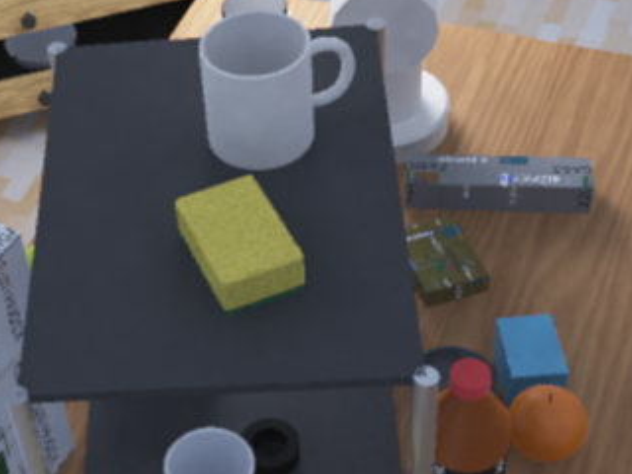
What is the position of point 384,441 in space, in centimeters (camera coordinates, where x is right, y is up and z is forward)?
(6.0, -18.3, 125.5)

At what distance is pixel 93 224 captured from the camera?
106.6cm

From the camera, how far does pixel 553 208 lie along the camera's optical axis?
1458mm

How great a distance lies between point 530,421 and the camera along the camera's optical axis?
121.2 cm

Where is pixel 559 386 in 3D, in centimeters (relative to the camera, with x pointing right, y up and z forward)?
(21.5, -13.3, 126.7)

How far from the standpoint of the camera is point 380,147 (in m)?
1.12

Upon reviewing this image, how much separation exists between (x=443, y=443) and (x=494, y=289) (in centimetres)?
33.1

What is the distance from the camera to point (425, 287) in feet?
4.48

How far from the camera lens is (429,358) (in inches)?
51.86

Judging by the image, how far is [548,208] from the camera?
4.785ft

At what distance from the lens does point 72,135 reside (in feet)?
3.74
